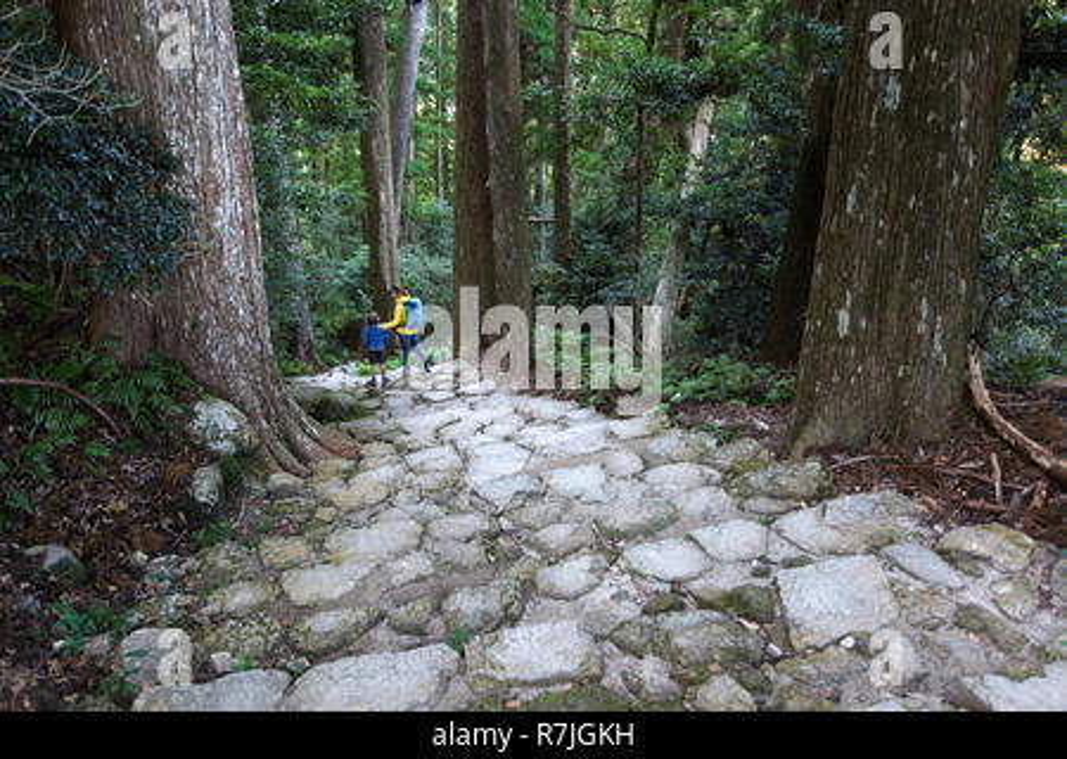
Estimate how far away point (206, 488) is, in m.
3.42
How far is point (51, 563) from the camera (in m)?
2.62
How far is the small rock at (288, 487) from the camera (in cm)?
390.5
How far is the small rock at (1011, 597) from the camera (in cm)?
238.1
